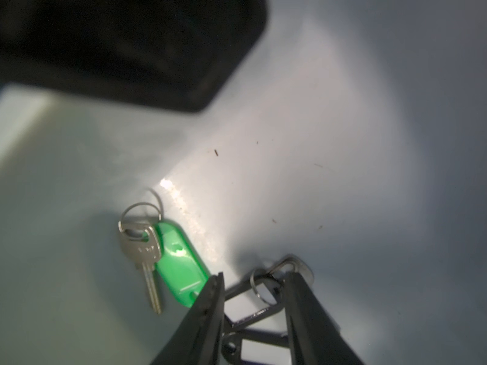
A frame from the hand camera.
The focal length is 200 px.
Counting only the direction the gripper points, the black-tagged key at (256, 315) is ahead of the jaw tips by 0.6 cm.
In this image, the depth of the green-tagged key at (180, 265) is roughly 10.3 cm.
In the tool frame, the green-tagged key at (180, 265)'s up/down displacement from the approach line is 0.5 cm up.
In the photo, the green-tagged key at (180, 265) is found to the left of the gripper.
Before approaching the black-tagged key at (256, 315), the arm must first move 0.1 cm left and 2.3 cm down.
